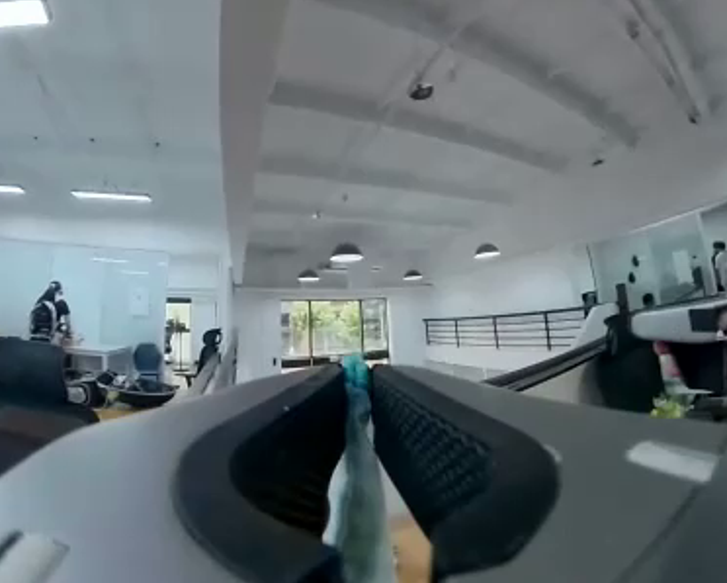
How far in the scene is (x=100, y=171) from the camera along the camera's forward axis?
12.035 feet

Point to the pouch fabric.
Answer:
(364, 523)

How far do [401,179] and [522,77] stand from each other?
2924 millimetres

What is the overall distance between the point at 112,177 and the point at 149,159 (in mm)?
907

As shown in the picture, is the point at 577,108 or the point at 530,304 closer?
the point at 577,108

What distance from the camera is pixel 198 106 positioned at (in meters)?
2.807

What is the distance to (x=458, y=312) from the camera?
24.806ft

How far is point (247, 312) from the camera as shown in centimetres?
719.6

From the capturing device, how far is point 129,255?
4.230 m

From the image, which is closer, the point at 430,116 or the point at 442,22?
the point at 442,22

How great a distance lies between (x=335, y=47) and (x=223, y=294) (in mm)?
4215

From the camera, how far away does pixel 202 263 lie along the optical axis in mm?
5100

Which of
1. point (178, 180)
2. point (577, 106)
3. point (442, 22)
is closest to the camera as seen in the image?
point (442, 22)

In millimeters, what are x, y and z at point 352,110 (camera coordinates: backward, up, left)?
(-3136, 2191, 130)

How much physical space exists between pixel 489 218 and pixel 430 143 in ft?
10.497

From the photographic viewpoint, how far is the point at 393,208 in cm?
622.5

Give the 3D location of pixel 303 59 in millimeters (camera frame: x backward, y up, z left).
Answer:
(-2350, 2311, 614)

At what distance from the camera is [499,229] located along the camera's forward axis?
6369mm
